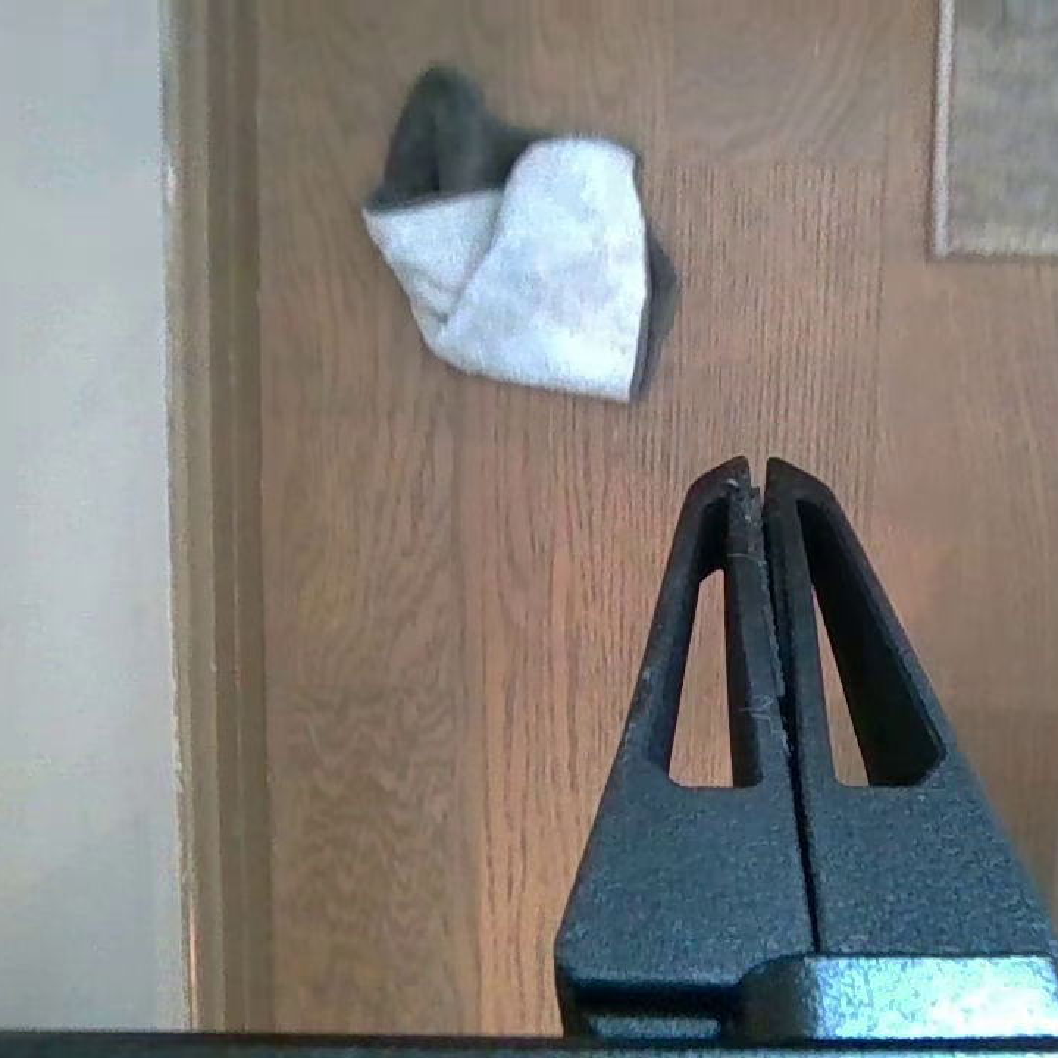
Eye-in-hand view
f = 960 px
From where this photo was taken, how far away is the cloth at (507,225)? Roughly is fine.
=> Roughly 53 centimetres.
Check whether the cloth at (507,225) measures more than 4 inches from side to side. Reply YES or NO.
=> YES.
